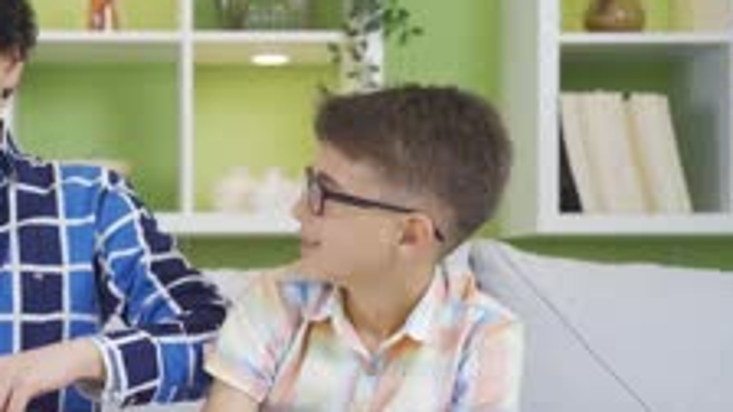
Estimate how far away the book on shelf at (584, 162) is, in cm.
310.2
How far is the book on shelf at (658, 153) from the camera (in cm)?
313.7
